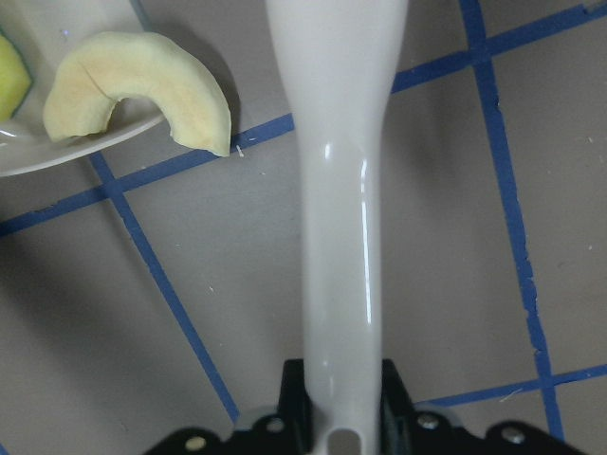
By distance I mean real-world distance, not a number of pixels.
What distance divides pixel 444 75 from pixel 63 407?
39.6cm

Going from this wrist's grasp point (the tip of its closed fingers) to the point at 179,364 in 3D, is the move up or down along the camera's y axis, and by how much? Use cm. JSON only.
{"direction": "down", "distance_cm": 4.9}

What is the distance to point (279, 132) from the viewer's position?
26.8 cm

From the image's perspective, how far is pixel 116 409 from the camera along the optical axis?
37.3 centimetres

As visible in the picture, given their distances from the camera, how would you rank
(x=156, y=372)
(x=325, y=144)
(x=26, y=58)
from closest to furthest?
(x=325, y=144), (x=26, y=58), (x=156, y=372)

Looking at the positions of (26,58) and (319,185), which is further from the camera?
(26,58)

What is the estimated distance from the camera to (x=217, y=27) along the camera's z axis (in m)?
0.249

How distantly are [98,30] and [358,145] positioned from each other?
209 millimetres

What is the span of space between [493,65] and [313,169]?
0.172m

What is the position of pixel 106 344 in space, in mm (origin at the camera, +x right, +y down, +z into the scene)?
(-156, 91, 345)

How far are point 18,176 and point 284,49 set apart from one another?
25.7 centimetres

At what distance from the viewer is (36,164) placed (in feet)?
0.795

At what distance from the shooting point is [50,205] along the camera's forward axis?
30.2 centimetres

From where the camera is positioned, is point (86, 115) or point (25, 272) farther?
point (25, 272)

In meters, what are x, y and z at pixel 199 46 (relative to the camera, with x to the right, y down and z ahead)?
(-0.061, -0.105, 0.254)

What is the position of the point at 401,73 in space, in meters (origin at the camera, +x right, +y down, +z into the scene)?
(0.054, -0.088, 0.247)

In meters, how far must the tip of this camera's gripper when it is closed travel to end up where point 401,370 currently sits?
0.184

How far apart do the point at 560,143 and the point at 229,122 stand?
191 millimetres

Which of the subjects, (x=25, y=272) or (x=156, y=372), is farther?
(x=156, y=372)

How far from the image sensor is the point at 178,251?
12.05 inches

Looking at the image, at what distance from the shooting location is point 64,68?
23.5cm

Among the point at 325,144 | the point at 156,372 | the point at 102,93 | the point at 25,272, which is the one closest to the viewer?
the point at 325,144

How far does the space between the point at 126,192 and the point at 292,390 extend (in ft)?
0.684

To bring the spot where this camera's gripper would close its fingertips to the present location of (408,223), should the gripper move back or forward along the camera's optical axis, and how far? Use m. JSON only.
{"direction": "forward", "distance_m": 0.121}

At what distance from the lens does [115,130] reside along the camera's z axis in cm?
26.1

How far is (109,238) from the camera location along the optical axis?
307 millimetres

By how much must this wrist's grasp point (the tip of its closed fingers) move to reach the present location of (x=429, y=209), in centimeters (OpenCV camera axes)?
(6.6, -7.0, 11.6)
